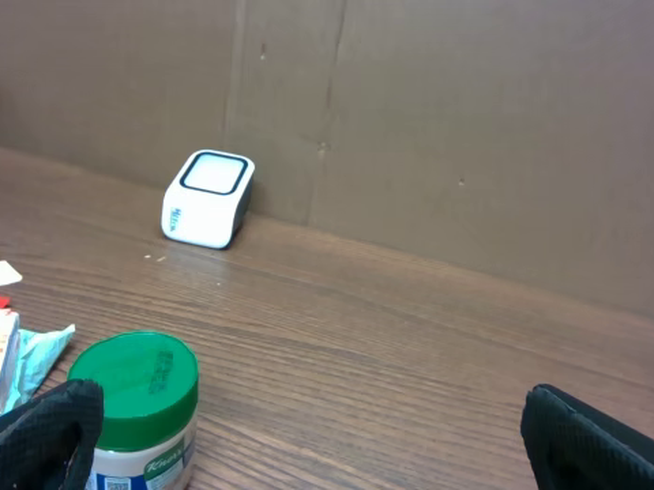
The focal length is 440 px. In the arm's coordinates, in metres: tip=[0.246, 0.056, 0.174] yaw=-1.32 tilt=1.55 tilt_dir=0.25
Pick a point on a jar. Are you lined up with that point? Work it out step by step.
Jar: at (134, 407)
Where the gripper would land if lowered straight down: below the image
Error right in the image ≈ -0.072 m
Error up in the image ≈ 0.087 m
Image right, in the arm's axes = (cos(yaw), sin(yaw)) = (cos(-1.32), sin(-1.32)) = (0.248, -0.969)
Image up, in the arm's axes = (-sin(yaw), cos(yaw)) = (0.969, 0.248)
Move = error right × image right + error up × image up = -0.072 × (0.248, -0.969) + 0.087 × (0.969, 0.248) = (0.066, 0.091) m
Target = tip + move = (0.246, 0.056) + (0.066, 0.091) = (0.312, 0.147) m
Distance to move = √(0.066² + 0.091²) = 0.112 m
Lined up (within 0.02 m)? 0.112 ≥ 0.02, so no
